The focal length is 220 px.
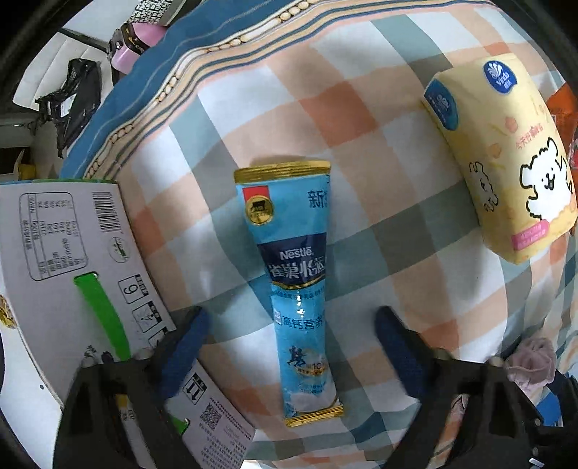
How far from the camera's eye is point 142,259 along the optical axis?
11.8 centimetres

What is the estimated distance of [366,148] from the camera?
87 mm

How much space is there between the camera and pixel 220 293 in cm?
11.0

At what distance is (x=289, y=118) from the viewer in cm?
8.9

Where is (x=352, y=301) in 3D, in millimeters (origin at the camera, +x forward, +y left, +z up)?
(102, -30, -27)

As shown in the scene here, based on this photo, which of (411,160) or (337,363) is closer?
(411,160)

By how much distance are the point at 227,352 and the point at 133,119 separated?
0.544 ft

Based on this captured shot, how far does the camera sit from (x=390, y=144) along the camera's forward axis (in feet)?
0.278

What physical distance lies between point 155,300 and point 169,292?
0.036 ft

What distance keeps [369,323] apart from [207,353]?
0.097 meters

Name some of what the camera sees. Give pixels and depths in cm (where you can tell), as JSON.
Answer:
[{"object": "black bag", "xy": [72, 101]}, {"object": "yellow Vinda tissue pack", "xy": [506, 159]}, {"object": "white cardboard box", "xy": [61, 260]}, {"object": "checked quilt", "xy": [379, 119], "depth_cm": 8.3}, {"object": "blue Nestle sachet", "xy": [294, 289], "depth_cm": 9.2}]

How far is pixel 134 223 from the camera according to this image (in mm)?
115

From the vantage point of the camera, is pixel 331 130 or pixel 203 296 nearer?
pixel 331 130

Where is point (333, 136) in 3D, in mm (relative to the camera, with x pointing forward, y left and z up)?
(88, -19, 48)

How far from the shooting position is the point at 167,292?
11.8 centimetres

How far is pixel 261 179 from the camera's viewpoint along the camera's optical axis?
81 millimetres

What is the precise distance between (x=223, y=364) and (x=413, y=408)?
13.5 cm
